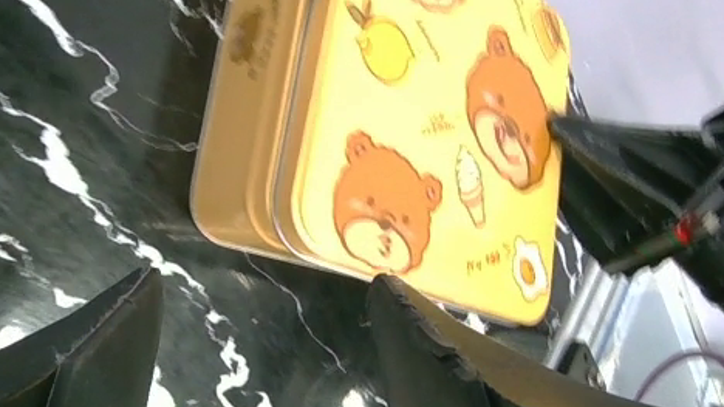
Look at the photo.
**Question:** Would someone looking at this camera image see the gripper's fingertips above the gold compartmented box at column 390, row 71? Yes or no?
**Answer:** No.

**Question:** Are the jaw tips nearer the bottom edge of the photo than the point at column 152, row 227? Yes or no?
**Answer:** Yes.

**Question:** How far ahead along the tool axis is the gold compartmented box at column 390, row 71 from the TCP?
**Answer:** Looking down the gripper's axis, the fingertips are behind the gold compartmented box at column 390, row 71 by 12.7 centimetres.

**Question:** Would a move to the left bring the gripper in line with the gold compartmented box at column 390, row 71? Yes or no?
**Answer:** no

